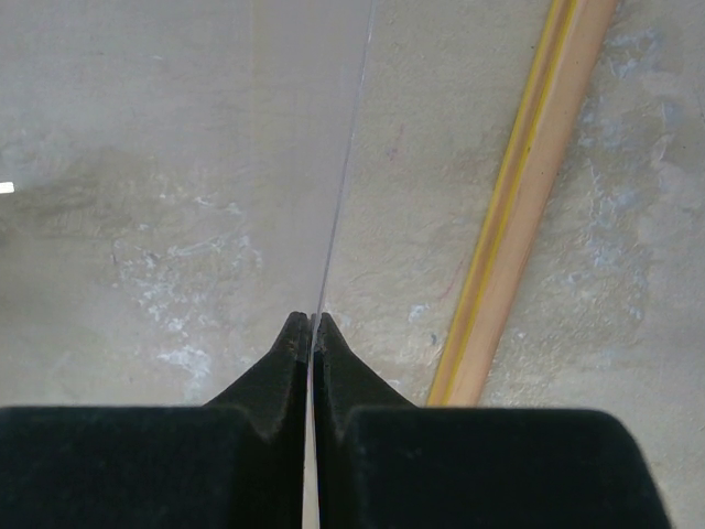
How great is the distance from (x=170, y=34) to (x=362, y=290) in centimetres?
16.0

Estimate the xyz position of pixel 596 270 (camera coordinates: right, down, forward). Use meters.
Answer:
(0.118, 0.003, 0.240)

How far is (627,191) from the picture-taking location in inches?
9.07

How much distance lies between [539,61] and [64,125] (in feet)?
0.785

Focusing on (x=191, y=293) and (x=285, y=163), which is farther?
(x=191, y=293)

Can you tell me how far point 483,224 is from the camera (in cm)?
24.0

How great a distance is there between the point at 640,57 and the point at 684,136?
40 millimetres

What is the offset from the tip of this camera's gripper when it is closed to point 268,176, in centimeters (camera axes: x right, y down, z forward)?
(-3.0, -6.2, 9.4)

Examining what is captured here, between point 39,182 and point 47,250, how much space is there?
39mm

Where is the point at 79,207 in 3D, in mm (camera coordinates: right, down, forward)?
(-153, -32, 256)

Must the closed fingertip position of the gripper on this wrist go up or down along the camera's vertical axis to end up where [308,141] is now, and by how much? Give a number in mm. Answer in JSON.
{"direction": "up", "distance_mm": 78}

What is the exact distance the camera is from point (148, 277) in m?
0.263

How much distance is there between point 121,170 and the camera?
0.249m

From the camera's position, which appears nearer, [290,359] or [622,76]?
[290,359]

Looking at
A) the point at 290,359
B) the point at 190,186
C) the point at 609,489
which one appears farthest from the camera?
the point at 190,186

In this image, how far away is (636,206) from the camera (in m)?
0.232

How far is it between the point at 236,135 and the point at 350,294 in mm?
101

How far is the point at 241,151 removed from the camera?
24.1 cm

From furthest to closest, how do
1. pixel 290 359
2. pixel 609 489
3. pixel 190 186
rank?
1. pixel 190 186
2. pixel 290 359
3. pixel 609 489

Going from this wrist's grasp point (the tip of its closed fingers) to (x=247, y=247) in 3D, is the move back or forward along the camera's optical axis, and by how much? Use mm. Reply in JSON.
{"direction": "forward", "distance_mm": 105}

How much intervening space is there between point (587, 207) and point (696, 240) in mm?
52

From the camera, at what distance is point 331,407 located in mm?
76

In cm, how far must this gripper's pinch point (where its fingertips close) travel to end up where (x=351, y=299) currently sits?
10.7

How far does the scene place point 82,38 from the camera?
234 millimetres

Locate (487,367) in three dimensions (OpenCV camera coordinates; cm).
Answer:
(7.0, 5.4, 25.6)

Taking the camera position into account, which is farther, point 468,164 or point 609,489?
point 468,164

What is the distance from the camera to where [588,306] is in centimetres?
24.5
